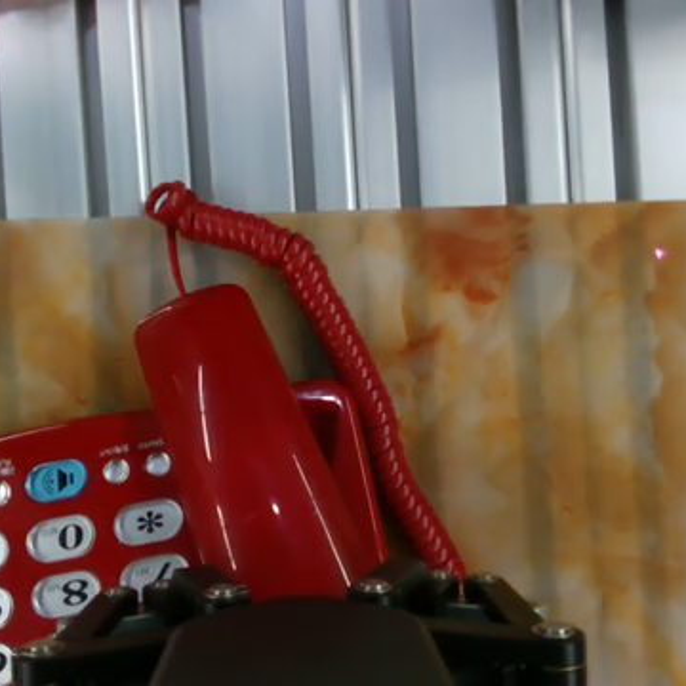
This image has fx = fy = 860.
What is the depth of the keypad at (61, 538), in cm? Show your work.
Physical span ≈ 2.4 cm
Opposite edges: (27, 545), (94, 532)
Span in the image = √((94 − 27)² + (545 − 532)²) = 68 px
Distance from the camera = focal length × physical span ÷ span in the image = 860 × 2.4 ÷ 68 = 30.4 cm
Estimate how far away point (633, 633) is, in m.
0.324
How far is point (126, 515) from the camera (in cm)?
29.8
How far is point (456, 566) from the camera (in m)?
0.310
